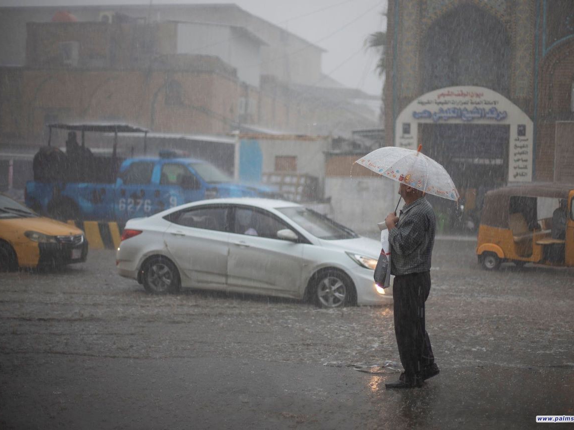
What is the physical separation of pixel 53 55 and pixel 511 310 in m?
38.2

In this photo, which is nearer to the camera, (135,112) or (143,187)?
(143,187)

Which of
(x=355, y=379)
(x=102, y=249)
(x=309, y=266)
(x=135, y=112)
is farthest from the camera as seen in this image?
(x=135, y=112)

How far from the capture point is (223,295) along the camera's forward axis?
10346mm

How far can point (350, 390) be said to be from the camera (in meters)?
5.39

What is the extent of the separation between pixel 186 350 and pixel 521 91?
21.4 m

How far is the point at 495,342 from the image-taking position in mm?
7206

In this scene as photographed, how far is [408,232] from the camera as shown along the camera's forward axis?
16.9ft

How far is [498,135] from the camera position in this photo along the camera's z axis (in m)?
25.9

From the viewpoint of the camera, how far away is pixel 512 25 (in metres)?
24.6

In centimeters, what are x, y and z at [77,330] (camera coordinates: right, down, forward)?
(-247, 136, 776)

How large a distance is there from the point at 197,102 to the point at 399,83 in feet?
49.6

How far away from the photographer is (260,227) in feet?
31.6

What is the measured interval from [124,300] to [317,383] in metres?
5.01

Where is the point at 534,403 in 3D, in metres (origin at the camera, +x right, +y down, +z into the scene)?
(1.90, 1.45, 4.99)

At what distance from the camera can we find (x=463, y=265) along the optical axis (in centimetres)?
1495

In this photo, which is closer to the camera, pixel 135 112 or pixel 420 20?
pixel 420 20

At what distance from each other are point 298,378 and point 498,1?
2267 cm

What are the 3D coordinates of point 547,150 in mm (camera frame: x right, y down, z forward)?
(9850, -2436, 24533)

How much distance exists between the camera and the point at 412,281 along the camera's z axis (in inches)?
205

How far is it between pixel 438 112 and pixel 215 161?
11961 millimetres

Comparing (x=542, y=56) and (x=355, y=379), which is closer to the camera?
(x=355, y=379)

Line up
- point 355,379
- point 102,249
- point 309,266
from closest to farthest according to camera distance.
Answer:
point 355,379 → point 309,266 → point 102,249
